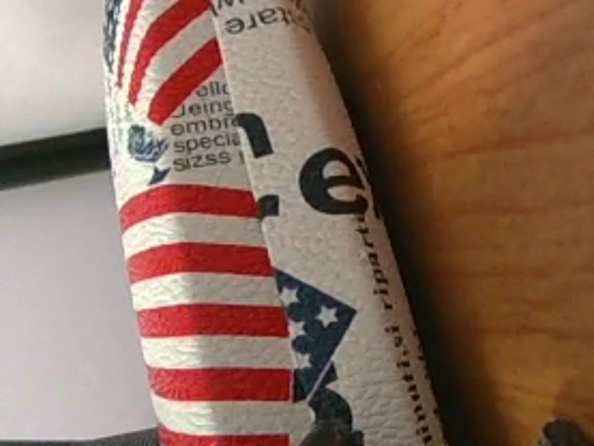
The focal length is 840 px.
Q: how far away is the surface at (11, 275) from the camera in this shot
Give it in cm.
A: 65.5 centimetres, roughly.
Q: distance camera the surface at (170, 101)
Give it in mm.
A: I'd estimate 116 millimetres.
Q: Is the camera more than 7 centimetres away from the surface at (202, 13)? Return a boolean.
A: True
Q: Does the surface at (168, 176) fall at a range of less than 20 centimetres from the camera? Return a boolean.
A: True
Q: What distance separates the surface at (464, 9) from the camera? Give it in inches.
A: Looks like 3.6 inches.
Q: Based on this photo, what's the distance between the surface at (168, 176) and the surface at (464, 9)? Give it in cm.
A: Estimated: 4.6 centimetres.
